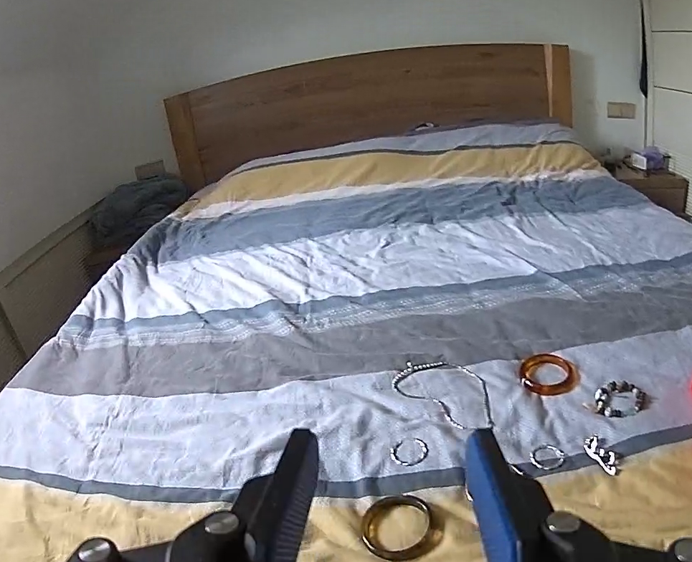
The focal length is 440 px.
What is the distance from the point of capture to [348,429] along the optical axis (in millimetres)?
512

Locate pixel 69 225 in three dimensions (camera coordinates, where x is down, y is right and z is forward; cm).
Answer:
(-27.8, -125.8, 170.4)

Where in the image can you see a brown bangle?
(397, 528)

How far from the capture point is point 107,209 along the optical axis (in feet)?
6.05

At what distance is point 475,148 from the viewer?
1567 mm

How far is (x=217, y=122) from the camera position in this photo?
6.184ft

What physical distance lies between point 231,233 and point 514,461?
1.09 metres

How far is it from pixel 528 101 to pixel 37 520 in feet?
7.10

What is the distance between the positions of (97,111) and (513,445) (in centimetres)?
228.4

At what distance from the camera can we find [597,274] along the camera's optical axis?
750mm

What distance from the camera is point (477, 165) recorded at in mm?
1506

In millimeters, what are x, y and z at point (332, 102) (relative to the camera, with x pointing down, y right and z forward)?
(-790, -73, 1835)

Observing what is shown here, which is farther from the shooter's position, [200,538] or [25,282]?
[25,282]

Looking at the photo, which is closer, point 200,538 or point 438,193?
point 200,538

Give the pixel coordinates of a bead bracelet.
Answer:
(619, 399)

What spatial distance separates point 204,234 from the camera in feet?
4.50

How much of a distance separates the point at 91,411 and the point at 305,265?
552 millimetres

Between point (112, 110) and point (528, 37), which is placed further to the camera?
point (112, 110)

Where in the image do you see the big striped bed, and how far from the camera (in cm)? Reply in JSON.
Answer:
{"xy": [399, 287], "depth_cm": 83.8}

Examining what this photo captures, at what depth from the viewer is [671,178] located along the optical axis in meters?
1.57

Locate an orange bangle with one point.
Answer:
(550,376)

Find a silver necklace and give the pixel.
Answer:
(442, 391)
